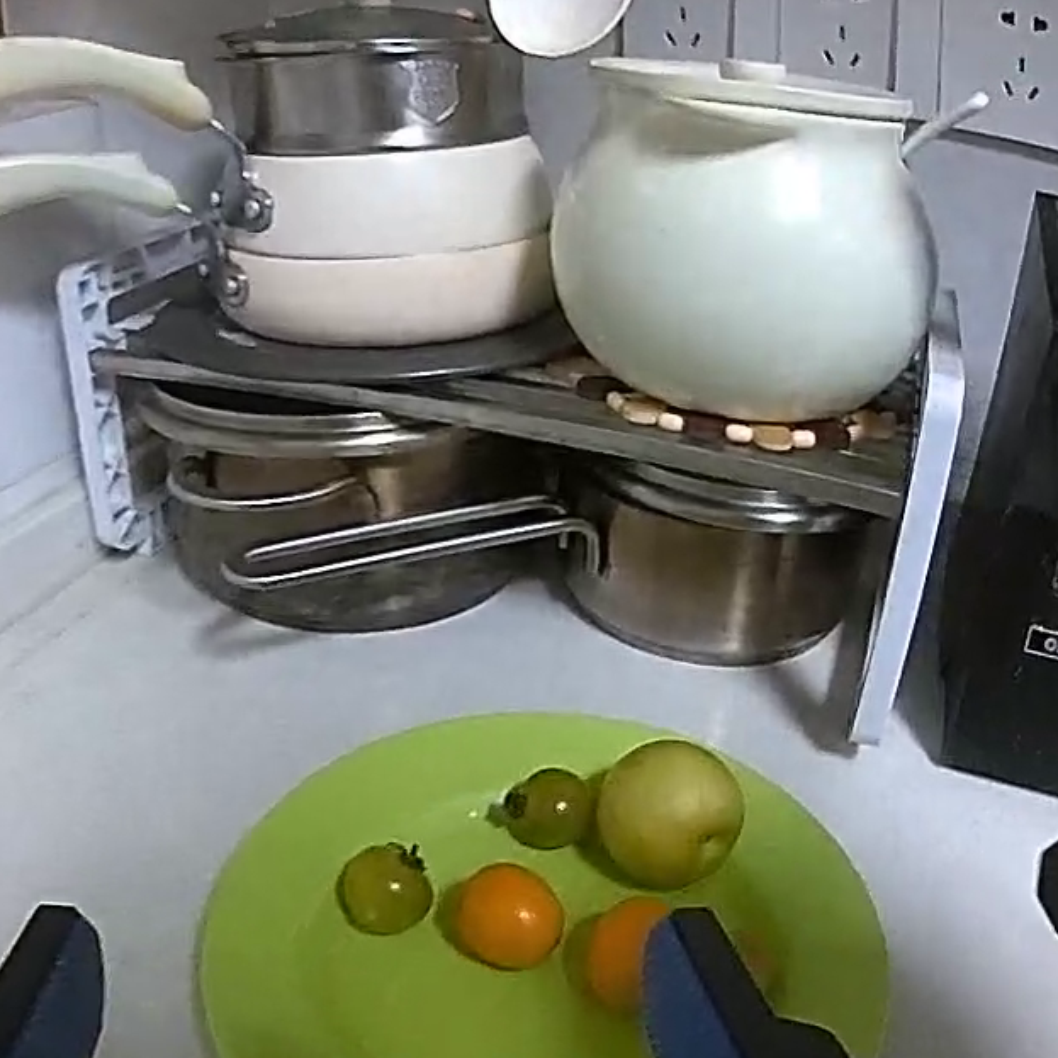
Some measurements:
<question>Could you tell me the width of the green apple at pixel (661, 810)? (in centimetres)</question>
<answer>5.0</answer>
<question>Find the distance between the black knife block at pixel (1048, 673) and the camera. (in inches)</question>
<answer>14.2</answer>
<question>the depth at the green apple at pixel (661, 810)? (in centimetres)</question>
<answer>33.3</answer>
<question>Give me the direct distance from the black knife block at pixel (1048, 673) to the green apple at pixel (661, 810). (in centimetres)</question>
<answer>18.5</answer>
